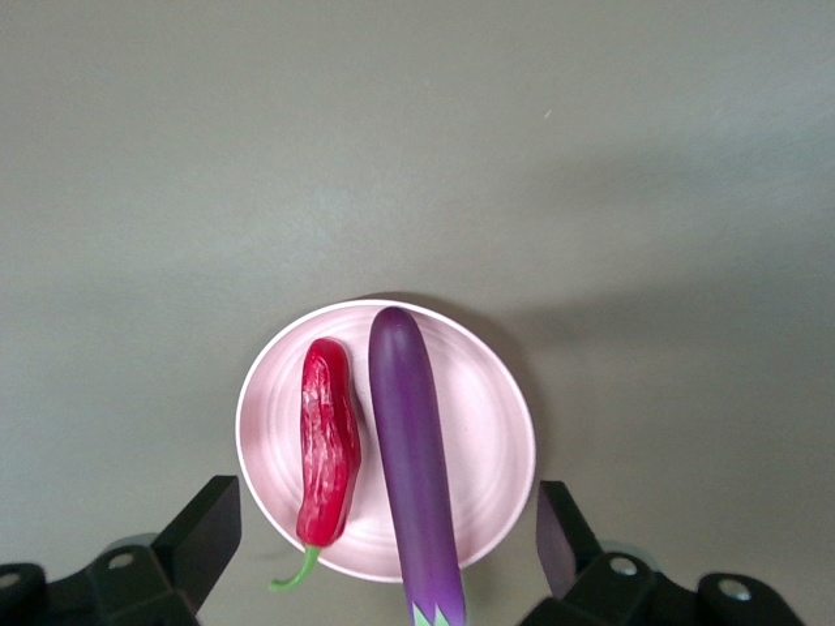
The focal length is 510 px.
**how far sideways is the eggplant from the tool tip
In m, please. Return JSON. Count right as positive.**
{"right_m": 0.006}

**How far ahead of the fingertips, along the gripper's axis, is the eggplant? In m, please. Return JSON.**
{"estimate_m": 0.134}

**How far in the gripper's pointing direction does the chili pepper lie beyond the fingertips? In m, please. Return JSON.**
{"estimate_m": 0.150}

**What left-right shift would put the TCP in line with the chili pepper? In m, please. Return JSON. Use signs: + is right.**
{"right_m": -0.048}

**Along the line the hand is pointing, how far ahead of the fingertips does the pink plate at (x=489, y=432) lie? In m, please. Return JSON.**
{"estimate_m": 0.167}

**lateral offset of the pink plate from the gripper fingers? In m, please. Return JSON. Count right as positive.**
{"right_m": 0.055}

